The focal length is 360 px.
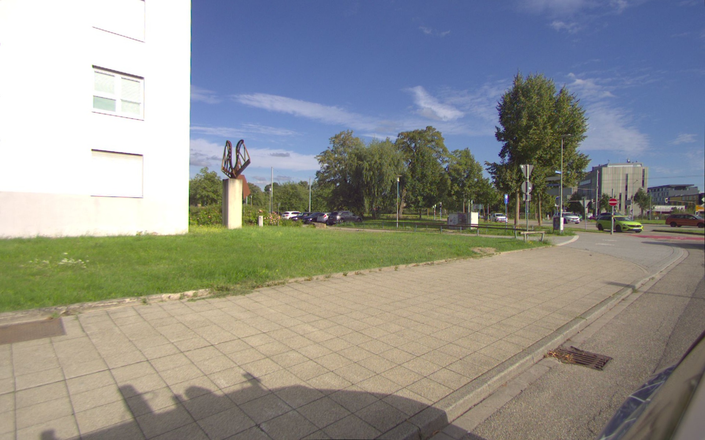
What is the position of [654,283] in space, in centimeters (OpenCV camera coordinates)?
(673, 144, 800)

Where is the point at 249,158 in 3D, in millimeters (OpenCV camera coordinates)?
(-4565, -2549, 16955)

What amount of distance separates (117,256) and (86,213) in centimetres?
590

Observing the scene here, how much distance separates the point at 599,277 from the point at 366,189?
40051mm

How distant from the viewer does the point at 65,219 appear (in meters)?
11.7

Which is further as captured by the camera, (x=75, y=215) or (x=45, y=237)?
(x=75, y=215)

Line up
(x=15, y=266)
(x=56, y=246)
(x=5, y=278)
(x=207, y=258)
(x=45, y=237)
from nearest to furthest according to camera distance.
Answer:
(x=5, y=278) → (x=15, y=266) → (x=207, y=258) → (x=56, y=246) → (x=45, y=237)

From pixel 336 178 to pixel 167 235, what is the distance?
48.7 metres

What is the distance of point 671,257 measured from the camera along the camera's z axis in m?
12.8

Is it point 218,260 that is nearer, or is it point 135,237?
point 218,260

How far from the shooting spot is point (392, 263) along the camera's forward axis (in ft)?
28.8

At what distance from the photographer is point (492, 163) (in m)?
28.3

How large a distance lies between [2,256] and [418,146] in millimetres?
44005

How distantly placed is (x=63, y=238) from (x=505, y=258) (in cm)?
1296

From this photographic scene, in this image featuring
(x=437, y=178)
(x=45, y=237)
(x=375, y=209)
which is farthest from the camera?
(x=375, y=209)

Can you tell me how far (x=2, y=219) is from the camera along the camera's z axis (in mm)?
10669

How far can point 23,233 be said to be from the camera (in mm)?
10977

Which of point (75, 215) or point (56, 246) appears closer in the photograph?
point (56, 246)

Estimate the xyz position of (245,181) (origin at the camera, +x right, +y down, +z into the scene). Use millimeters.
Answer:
(-5098, -1644, 18207)

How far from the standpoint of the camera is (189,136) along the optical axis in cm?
1423

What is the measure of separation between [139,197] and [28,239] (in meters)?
3.57

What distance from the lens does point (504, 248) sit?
13186 millimetres

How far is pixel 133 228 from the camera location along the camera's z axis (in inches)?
510
